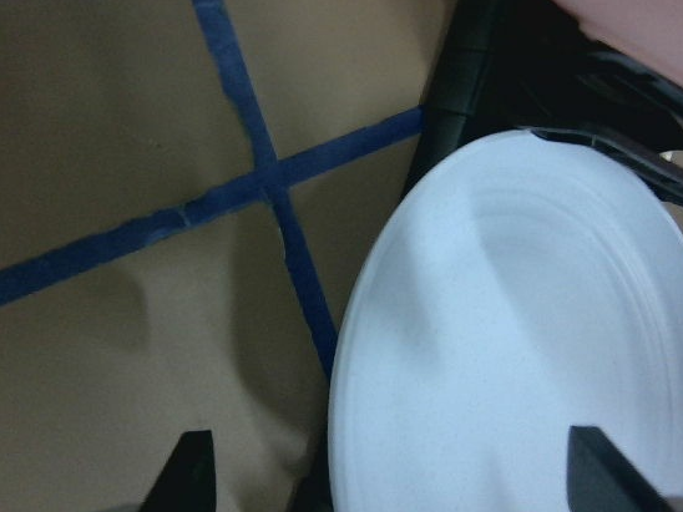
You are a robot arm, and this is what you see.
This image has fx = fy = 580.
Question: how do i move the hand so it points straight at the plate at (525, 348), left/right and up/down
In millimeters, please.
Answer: That's 62 millimetres to the right and 4 millimetres up.

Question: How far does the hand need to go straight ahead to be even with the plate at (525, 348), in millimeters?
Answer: 75 millimetres in the pointing direction.

